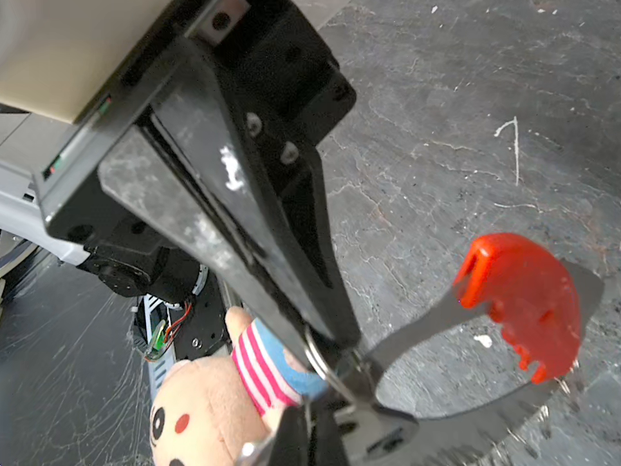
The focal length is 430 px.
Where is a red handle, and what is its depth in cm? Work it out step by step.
Pixel: (511, 274)
Edge pixels: (501, 325), (564, 266)
Size in pixels = √((564 - 501)² + (325 - 266)²) = 86 px
Physical size ≈ 2.7 cm
Distance = focal length · physical size / size in pixels = 430 · 2.7 / 86 = 13.5 cm
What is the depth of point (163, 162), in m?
0.118
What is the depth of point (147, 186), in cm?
11.9
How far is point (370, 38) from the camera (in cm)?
58.6
